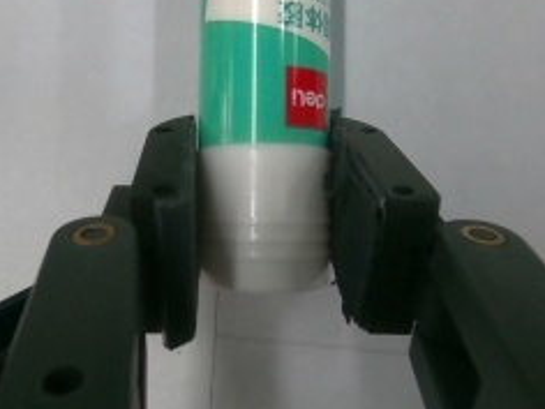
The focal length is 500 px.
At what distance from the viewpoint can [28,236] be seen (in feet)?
0.39

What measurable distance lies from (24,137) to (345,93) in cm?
7.8

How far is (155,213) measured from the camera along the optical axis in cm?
7.3

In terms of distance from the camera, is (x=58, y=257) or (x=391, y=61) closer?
(x=58, y=257)

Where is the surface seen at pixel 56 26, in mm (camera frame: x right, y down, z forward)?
(-53, -44, 118)

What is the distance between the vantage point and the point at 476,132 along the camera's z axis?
116 mm

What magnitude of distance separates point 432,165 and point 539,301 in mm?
55

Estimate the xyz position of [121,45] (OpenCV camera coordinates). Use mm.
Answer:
(-36, -38, 118)

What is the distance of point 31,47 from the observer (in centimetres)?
11.8

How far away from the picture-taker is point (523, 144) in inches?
4.57

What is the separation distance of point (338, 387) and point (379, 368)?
0.01 metres

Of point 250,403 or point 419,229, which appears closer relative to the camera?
point 419,229

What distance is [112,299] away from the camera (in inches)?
2.39

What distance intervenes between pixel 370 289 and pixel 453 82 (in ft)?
0.20

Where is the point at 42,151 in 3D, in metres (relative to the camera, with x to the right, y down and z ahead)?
(-0.057, -0.013, 0.119)

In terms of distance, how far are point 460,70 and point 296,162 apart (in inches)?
2.16

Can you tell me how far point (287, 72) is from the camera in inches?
3.28

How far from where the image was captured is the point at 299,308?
4.63 inches

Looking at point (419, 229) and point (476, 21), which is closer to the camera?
point (419, 229)

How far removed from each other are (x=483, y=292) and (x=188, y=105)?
7.8 centimetres

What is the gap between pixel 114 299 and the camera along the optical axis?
6.1 centimetres
